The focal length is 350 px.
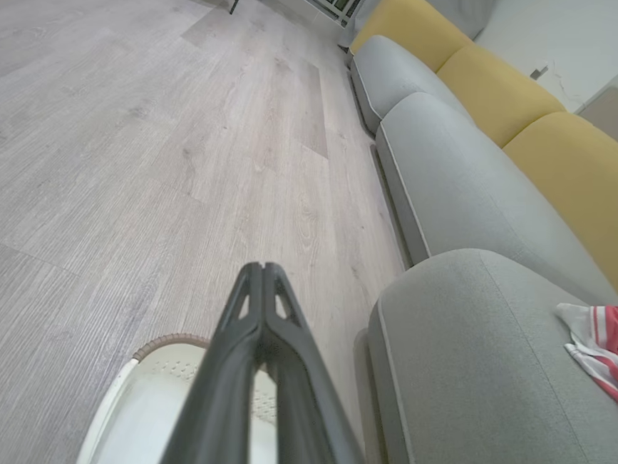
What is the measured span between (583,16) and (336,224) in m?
2.37

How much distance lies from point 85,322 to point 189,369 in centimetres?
18.5

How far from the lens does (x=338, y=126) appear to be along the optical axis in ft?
5.73

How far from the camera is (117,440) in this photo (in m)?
0.37

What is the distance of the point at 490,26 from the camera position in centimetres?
302.3

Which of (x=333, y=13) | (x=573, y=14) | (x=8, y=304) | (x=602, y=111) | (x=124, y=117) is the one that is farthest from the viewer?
(x=333, y=13)

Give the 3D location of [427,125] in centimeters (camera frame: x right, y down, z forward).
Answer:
(47.0, -42.6, 144.8)

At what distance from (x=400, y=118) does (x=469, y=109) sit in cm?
81.9

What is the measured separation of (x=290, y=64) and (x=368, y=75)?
1.679 ft

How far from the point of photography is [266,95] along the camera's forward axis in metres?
1.50

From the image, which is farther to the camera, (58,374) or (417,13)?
(417,13)

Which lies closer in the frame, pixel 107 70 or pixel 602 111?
pixel 107 70

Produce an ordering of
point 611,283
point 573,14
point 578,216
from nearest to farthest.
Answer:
point 611,283 → point 578,216 → point 573,14

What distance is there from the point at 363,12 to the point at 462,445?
3.55m

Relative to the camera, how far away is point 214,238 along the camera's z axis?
75.6 centimetres

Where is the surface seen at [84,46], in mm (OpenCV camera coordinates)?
(-655, -544, 938)

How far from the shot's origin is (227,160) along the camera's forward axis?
98.3cm

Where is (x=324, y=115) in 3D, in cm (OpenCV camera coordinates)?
(7.4, -58.2, 175.1)

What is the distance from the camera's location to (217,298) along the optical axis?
2.146 feet

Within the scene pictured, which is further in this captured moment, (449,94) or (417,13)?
(417,13)

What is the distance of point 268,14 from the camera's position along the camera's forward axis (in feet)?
8.39

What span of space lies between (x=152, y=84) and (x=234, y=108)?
30.4 cm

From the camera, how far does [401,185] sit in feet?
4.54
